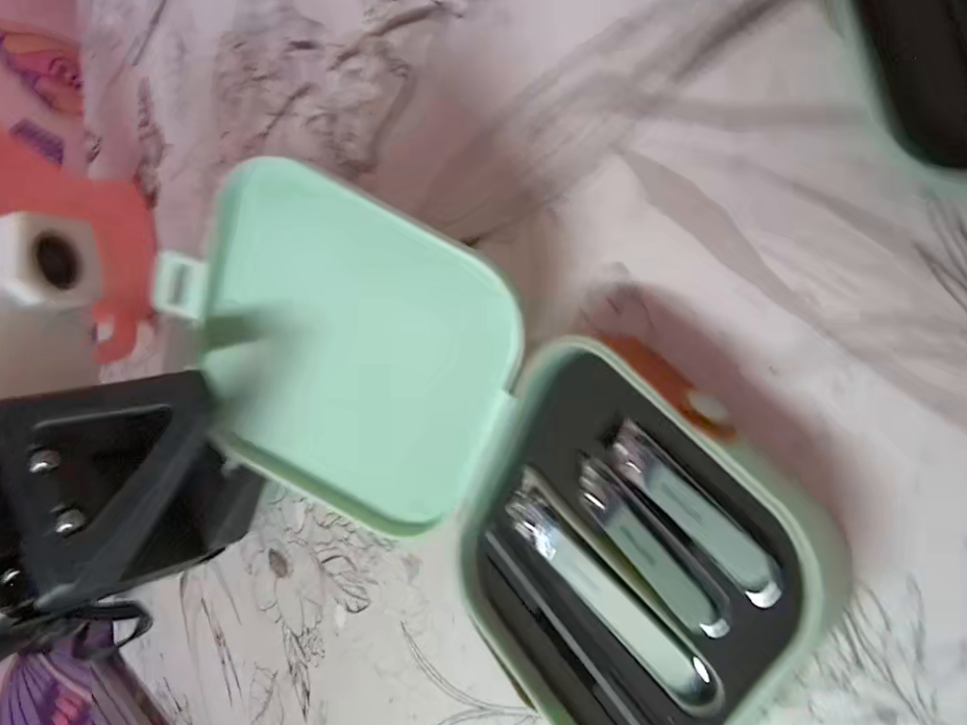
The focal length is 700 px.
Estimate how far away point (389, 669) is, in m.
0.327
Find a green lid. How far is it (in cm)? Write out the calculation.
Position in the image: (362, 332)
Opposite edges: (161, 254), (495, 428)
Span in pixels = sqrt((495 - 161)^2 + (428 - 254)^2) = 377 px
True span ≈ 12.6 cm
Distance from the camera = focal length * true span / span in pixels = 700 * 12.6 / 377 = 23.4 cm
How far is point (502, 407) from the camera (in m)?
0.240
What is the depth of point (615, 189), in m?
0.212
